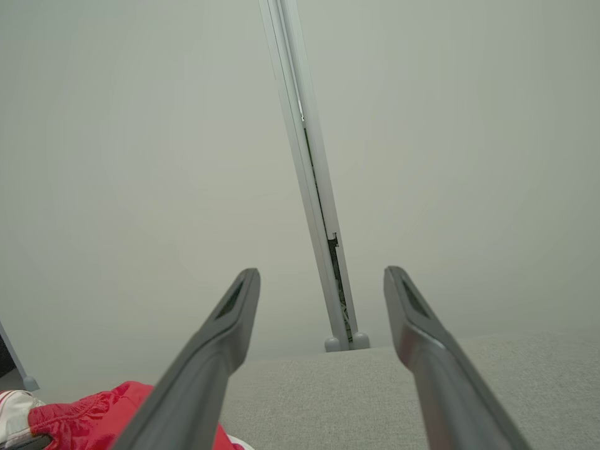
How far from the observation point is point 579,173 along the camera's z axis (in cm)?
58.7

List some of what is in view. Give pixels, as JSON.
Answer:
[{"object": "garment", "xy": [74, 419]}]

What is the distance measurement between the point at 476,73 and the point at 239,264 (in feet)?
2.15

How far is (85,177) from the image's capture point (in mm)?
764

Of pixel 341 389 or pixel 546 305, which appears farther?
pixel 546 305

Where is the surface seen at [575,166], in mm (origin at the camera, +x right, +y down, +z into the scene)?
(561, -119, 585)

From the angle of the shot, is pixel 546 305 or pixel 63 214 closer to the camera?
pixel 546 305

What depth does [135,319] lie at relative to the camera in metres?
0.83

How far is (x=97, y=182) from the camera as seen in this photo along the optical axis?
2.501 ft

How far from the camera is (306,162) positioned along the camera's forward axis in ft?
2.24

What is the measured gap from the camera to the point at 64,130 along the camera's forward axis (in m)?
0.75

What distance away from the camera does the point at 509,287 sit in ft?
2.17

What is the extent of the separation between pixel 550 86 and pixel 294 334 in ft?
2.53

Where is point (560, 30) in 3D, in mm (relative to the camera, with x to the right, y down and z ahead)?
(496, -372, 539)

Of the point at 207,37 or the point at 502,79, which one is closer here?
the point at 502,79

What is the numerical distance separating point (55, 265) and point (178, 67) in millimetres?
604

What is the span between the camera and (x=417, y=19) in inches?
23.00

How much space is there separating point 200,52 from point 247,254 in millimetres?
453
